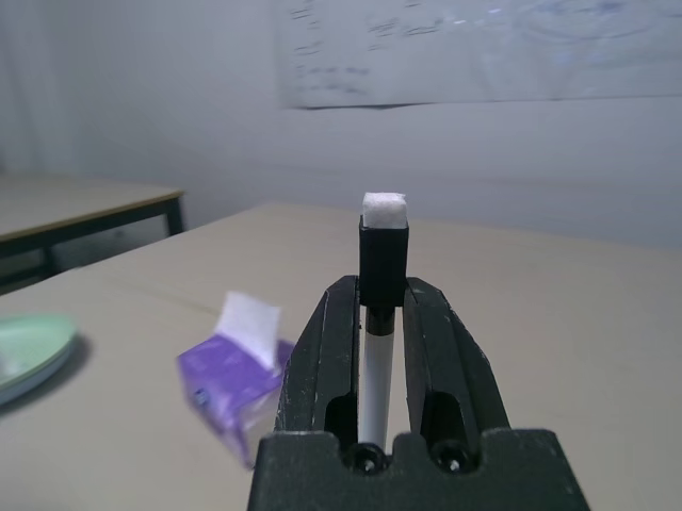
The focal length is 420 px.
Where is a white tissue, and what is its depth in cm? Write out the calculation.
Location: (249, 322)
Edges: (243, 349), (262, 301)
Size in the image = √((262 - 243)² + (349 - 301)²) = 52 px
Actual size ≈ 4.9 cm
Depth = focal length × actual size / size in the image = 420 × 4.9 / 52 = 39.6 cm
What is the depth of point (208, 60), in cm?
169.5
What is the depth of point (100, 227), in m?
1.266
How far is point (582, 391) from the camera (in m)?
0.429
